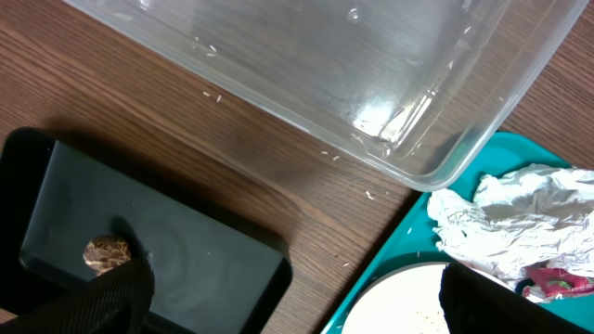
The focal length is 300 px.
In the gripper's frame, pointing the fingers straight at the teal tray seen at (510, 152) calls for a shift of 19 cm to the right and 3 cm down.
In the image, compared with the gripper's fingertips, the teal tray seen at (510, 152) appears higher.
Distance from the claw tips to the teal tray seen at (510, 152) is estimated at 26 cm.
